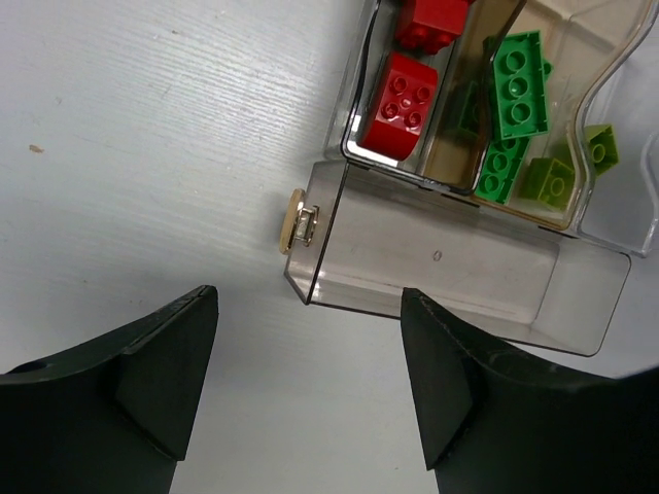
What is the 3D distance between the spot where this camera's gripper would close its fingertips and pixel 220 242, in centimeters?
12.7

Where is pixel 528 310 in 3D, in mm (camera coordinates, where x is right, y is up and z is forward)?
(175, -50, 339)

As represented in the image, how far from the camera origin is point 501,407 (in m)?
0.065

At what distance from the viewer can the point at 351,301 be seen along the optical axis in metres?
0.292

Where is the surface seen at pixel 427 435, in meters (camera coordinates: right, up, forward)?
(0.030, -0.052, 0.112)

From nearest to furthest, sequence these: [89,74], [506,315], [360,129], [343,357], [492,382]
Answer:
[492,382] → [89,74] → [360,129] → [343,357] → [506,315]

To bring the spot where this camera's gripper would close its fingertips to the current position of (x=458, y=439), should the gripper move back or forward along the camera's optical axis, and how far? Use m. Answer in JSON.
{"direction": "back", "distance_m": 0.064}

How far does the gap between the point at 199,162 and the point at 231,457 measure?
0.208 meters

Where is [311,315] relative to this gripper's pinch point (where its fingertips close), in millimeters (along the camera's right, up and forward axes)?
(-2, -29, 137)

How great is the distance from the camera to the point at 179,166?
0.245 meters

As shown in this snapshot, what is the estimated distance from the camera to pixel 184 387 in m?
0.117

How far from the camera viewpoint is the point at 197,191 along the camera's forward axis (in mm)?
250

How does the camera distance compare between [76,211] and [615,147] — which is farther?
[615,147]

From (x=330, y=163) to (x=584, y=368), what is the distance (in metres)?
0.318

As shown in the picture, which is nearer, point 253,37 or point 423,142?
point 253,37

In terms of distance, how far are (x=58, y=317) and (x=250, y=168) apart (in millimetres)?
148

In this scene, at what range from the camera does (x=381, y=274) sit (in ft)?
0.968

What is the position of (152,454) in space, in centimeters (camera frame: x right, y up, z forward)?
(-4.0, -4.9, 9.6)

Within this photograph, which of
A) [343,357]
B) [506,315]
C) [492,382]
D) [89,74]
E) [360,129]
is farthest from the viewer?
[506,315]

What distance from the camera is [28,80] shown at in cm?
21.6

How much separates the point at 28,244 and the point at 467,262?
0.968 ft

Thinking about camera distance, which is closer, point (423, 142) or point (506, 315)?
point (423, 142)

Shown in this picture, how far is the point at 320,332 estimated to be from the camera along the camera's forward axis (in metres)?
0.291

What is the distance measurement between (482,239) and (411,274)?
65 mm

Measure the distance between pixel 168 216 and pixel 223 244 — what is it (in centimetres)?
3.8

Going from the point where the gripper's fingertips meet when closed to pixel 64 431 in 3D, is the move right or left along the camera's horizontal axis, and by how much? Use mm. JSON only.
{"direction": "left", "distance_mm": 35}

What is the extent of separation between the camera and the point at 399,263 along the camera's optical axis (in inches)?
11.71
